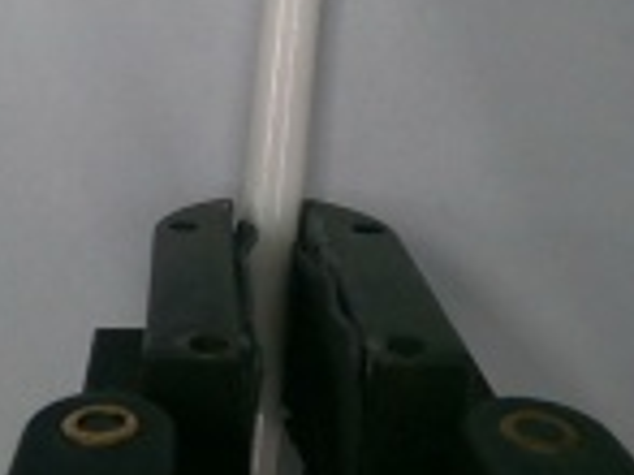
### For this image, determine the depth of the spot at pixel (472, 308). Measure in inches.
4.4 in

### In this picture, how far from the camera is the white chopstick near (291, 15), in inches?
4.2 in

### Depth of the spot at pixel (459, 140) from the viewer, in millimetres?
110 mm

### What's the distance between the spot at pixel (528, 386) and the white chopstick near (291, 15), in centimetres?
5.0 cm

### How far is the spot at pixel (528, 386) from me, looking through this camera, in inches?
4.5 in

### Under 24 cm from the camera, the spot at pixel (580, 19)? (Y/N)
Y

